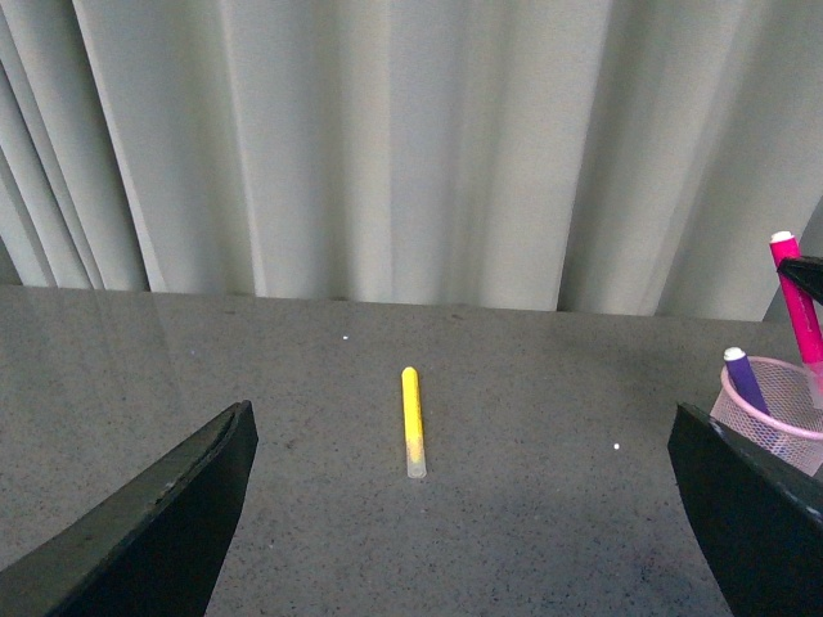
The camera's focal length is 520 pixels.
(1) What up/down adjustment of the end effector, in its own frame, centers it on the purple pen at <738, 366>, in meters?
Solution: 0.161 m down.
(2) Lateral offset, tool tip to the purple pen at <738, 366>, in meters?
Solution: 0.245 m to the right.
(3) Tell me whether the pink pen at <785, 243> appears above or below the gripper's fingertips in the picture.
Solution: Above.
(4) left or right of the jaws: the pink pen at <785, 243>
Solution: Right.
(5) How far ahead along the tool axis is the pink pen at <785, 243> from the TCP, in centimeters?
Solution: 24.3 cm.
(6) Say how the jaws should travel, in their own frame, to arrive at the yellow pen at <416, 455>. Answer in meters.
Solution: 0.004 m to the left, then 0.252 m down, then 0.242 m forward.
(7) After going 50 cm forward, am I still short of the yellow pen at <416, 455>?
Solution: No.
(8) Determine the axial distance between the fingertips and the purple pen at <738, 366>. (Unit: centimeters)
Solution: 24.3 cm.
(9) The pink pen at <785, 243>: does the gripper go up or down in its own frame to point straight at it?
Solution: Down.
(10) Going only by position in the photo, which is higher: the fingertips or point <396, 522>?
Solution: The fingertips.
